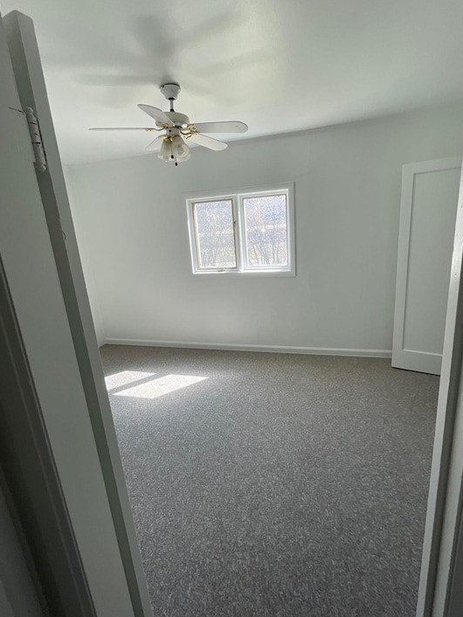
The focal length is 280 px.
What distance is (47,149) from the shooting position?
612 mm

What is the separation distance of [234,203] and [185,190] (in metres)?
0.62

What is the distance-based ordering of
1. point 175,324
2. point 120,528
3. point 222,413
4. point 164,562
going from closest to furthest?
point 120,528 < point 164,562 < point 222,413 < point 175,324

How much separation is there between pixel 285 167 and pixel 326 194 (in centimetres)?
53

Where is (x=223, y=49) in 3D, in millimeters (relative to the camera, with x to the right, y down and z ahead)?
(-44, -1422, 1489)

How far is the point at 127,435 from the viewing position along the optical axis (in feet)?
7.41

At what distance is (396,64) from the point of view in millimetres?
1687

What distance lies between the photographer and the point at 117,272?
12.9 ft

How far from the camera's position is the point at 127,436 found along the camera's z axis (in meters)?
2.25

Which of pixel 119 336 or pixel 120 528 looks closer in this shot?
pixel 120 528

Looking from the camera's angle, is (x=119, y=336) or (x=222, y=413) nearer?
(x=222, y=413)

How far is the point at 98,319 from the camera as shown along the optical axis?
4.17 meters

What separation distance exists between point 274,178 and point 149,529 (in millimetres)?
3110

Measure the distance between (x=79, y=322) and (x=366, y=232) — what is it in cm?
291

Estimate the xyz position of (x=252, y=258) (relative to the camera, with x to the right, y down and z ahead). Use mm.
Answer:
(265, -620, 3371)

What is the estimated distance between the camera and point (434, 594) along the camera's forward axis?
27.7 inches

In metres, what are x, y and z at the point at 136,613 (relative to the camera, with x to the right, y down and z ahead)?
(-0.31, 0.99, 0.94)

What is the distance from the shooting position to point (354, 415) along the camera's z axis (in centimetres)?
226

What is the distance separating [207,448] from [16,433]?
65.6 inches

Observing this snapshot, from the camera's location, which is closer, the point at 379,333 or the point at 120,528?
the point at 120,528

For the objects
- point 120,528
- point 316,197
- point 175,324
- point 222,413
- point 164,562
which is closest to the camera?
point 120,528

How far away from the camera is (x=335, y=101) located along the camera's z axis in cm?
216

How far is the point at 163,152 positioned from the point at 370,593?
8.98 ft
